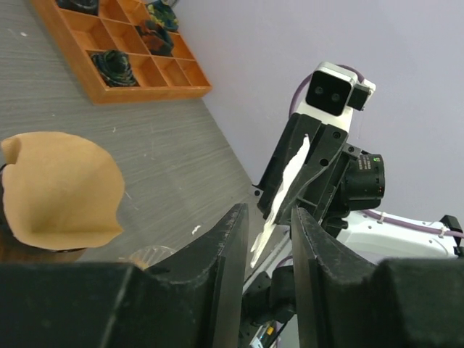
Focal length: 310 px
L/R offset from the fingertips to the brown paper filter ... left by 19cm
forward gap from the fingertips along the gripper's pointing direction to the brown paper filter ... 10cm
